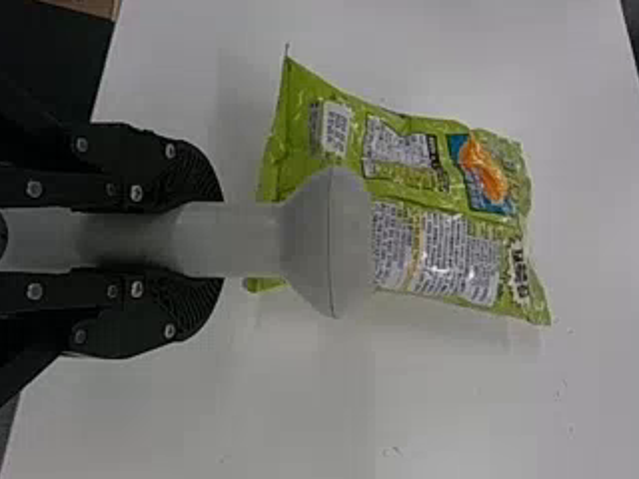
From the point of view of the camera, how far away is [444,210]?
0.30 metres

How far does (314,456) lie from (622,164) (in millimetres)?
465

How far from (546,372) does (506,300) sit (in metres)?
0.09

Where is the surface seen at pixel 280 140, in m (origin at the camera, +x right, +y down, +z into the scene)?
(-0.026, -0.067, 0.299)

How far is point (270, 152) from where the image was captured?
0.30 m

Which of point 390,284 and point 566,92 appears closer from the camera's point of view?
point 390,284

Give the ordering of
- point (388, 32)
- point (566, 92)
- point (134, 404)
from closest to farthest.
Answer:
point (134, 404)
point (388, 32)
point (566, 92)

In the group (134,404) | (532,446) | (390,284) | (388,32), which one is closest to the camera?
(134,404)

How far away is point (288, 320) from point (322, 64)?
21.9cm

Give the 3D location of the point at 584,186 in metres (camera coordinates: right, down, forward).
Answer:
(0.283, -0.057, 0.439)

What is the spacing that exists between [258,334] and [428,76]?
11.39 inches

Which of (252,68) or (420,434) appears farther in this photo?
(252,68)

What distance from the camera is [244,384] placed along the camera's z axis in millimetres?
273

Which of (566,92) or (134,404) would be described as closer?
(134,404)

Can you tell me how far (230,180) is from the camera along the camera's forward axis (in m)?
0.31

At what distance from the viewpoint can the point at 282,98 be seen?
30.2 centimetres

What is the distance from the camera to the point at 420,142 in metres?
0.33

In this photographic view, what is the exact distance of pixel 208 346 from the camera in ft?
0.90

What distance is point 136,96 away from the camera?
310mm

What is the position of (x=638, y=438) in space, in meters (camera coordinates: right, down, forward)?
(0.284, 0.178, 0.361)

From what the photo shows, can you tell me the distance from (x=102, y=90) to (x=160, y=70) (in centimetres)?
4.2

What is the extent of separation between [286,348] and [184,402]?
6.8 cm

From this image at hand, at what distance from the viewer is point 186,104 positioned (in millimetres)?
320
